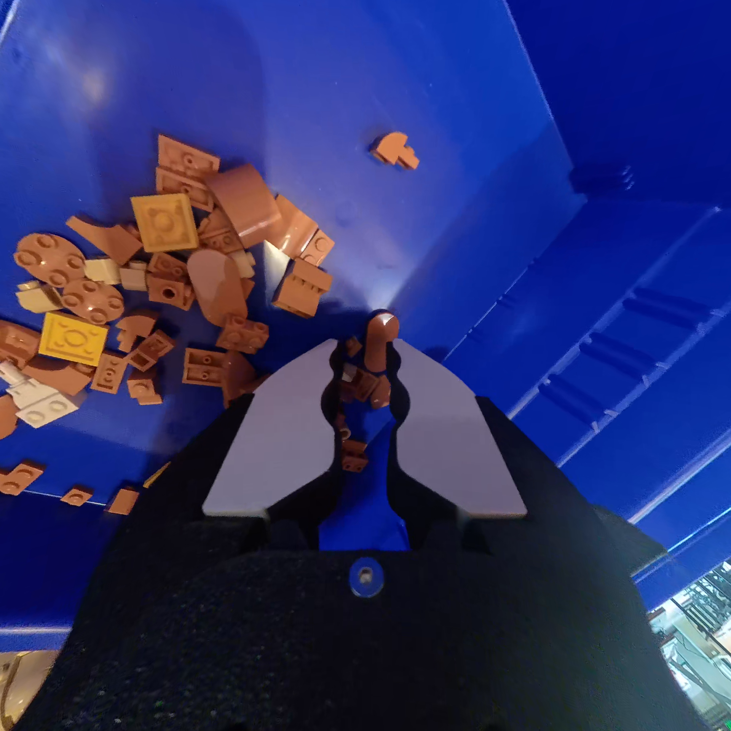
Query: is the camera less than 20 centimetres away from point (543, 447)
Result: yes
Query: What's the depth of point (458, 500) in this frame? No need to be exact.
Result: 7 centimetres
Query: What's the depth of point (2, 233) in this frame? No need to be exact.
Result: 9 centimetres
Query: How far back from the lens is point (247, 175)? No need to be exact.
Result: 10 centimetres
